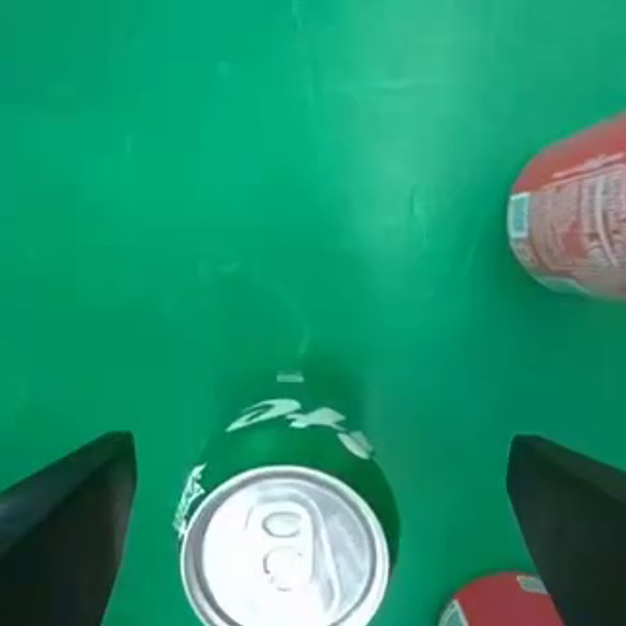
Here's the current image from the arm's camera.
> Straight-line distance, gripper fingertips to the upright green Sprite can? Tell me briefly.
Approximately 57 mm.
